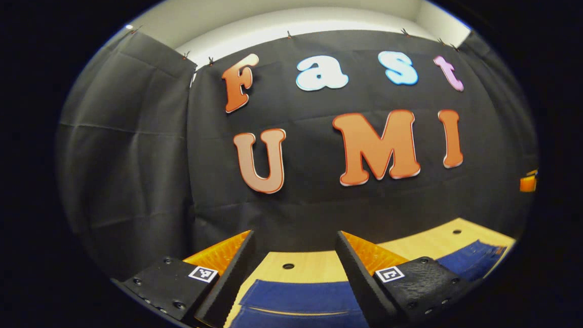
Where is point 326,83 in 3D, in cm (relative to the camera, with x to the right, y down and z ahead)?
(17.8, -46.5, 71.7)

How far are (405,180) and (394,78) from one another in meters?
0.621

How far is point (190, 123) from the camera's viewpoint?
3.190 ft

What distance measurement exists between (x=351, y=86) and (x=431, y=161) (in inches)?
24.23

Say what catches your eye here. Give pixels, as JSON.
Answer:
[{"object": "black cloth wall", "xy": [133, 145]}, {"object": "blue denim jeans", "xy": [303, 307]}]

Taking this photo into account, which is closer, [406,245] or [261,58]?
[406,245]

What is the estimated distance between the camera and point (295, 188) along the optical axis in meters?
0.763

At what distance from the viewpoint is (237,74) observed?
2.885ft

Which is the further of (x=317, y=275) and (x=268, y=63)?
(x=268, y=63)

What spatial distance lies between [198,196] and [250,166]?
47.3cm

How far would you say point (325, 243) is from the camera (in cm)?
73.2

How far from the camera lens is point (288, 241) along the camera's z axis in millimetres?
769

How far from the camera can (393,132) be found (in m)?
0.664

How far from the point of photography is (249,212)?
33.30 inches

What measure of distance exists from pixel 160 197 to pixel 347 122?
1.161 metres

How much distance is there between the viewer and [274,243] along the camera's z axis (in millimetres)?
789

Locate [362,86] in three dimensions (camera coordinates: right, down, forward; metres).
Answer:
(0.361, -0.445, 0.681)
